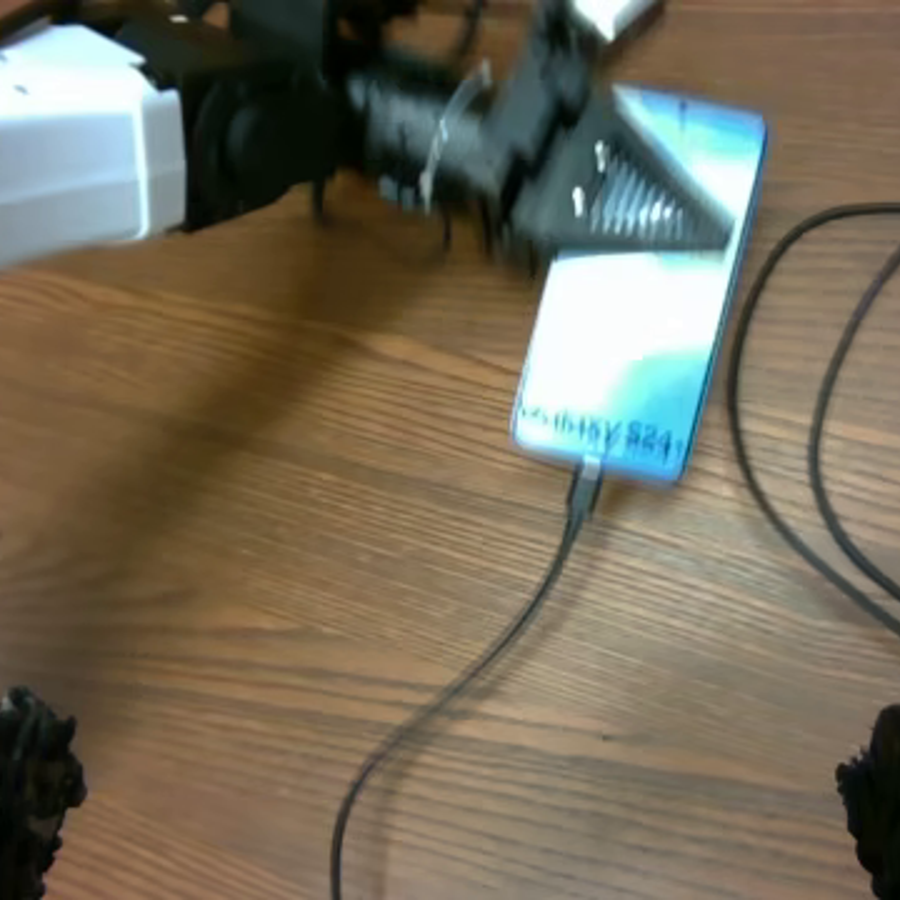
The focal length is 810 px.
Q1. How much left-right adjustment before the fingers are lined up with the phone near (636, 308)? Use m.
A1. 0.066 meters to the right

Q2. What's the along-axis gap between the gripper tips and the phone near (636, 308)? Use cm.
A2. approximately 26.4 centimeters

